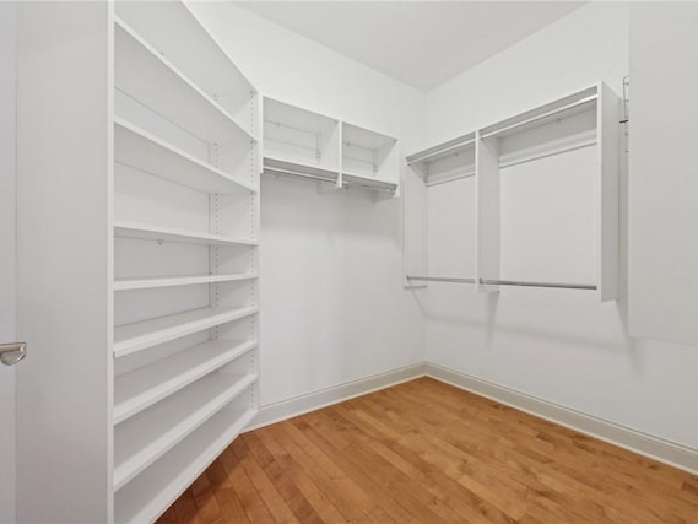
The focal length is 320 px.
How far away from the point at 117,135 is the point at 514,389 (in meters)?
2.73

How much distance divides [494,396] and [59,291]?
2.66 m

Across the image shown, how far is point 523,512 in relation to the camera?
135 centimetres

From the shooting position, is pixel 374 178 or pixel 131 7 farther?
pixel 374 178

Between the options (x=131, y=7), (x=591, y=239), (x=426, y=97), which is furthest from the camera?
(x=426, y=97)

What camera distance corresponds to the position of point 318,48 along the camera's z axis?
93.4 inches

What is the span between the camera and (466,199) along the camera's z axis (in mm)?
2619

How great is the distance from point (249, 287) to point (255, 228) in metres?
0.34

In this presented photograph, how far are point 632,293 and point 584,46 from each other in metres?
1.84

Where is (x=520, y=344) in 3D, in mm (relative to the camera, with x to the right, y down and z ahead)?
(1258, 603, 2307)

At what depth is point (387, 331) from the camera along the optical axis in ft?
9.02

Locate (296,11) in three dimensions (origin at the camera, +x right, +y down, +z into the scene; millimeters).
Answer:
(-344, -1632, 2065)

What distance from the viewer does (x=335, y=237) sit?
247 cm

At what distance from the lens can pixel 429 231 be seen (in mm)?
2931

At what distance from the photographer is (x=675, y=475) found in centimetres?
158

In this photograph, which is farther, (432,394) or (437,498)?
(432,394)

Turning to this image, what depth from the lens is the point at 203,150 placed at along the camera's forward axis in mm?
1820

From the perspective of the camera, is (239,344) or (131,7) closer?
(131,7)

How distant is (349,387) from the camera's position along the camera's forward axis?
249cm

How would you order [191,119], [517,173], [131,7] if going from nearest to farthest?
[131,7], [191,119], [517,173]

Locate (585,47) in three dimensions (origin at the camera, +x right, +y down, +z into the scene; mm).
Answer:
(1511, -1369, 2009)

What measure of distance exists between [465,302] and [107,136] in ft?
8.27

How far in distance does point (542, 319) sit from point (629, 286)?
4.03 ft
